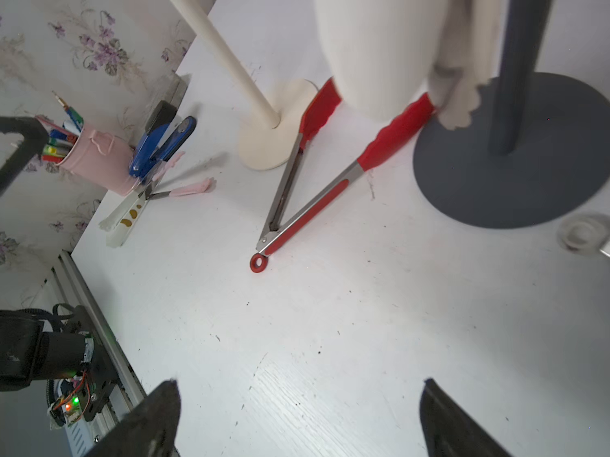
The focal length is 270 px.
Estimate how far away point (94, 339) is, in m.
0.44
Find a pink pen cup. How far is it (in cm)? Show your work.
Location: (99, 156)
Opposite edges: (93, 182), (115, 136)
Size in pixels = sqrt((115 - 93)^2 + (182 - 136)^2) = 51 px
True size: about 9.0 cm
Depth = focal length * true size / size in pixels = 270 * 9.0 / 51 = 47.6 cm
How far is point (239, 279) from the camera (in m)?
0.34
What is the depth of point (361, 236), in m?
0.28
